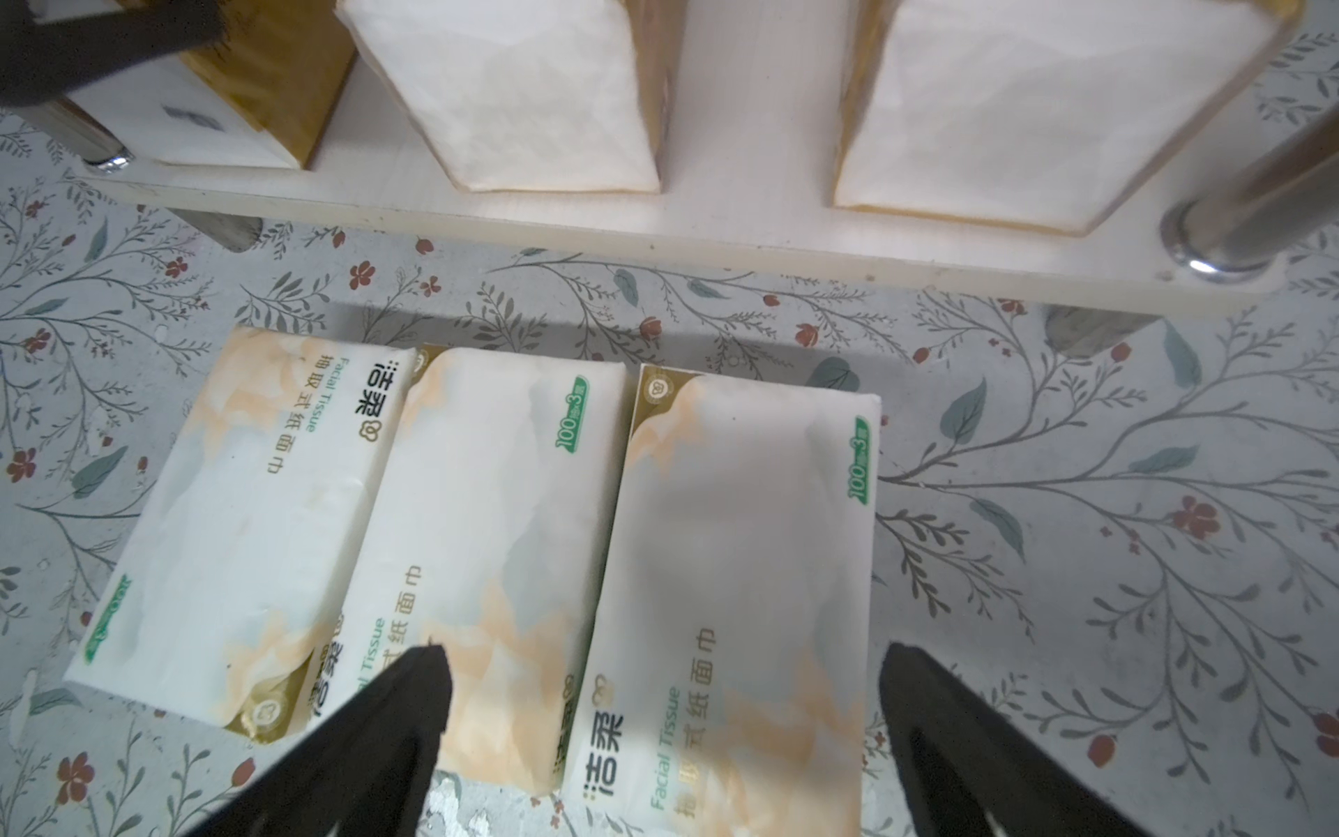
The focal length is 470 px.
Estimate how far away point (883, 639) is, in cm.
19.0
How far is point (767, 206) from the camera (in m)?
0.177
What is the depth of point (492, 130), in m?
0.161
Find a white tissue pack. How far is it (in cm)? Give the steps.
Location: (718, 730)
Endpoints: (601, 592), (867, 627)
Apparent span = √((867 − 601)² + (627 − 592)²) = 268 px
True span ≈ 8.3 cm
Depth = focal length × true span / apparent span = 470 × 8.3 / 268 = 14.6 cm
